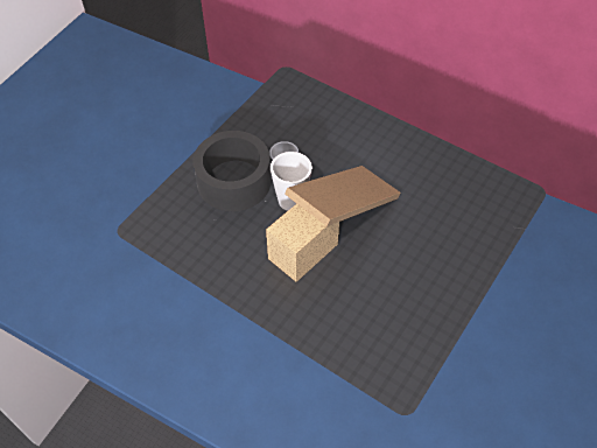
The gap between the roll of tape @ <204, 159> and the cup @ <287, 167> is 11 millimetres.
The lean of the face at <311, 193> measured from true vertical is 59 degrees.
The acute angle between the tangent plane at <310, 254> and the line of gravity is 0 degrees.
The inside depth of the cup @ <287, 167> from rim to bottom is 65 millimetres.
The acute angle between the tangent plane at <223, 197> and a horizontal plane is 90 degrees.
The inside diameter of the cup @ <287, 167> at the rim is 46 millimetres.
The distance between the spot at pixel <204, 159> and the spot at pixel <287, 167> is 113 millimetres.
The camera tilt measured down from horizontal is 55 degrees.
